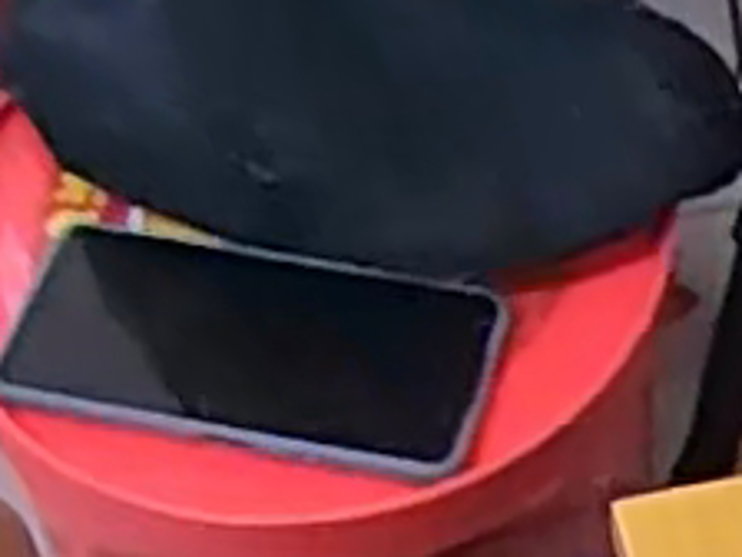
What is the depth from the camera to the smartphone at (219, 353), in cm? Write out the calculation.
Edges: (21, 308), (487, 391)
Actual span across the view ≈ 16.2 cm
Span in pixels = sqrt((487 - 21)^2 + (391 - 308)^2) = 473 px
Focal length ≈ 2080 px
Depth = focal length * actual span / span in pixels = 2080 * 16.2 / 473 = 71.2 cm
